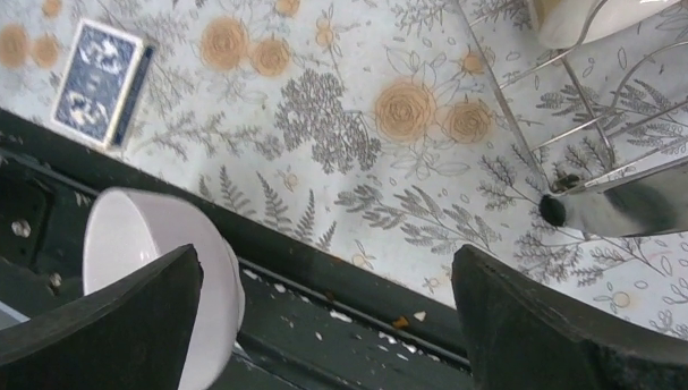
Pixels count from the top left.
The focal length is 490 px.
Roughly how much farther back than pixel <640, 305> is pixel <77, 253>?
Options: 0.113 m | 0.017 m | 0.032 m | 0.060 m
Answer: 0.113 m
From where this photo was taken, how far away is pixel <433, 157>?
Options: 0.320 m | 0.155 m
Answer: 0.320 m
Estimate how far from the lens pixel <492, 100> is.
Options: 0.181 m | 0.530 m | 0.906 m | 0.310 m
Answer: 0.310 m
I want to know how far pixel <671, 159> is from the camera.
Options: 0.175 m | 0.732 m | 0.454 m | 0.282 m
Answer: 0.282 m
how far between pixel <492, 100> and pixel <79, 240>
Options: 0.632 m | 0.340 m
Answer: 0.340 m
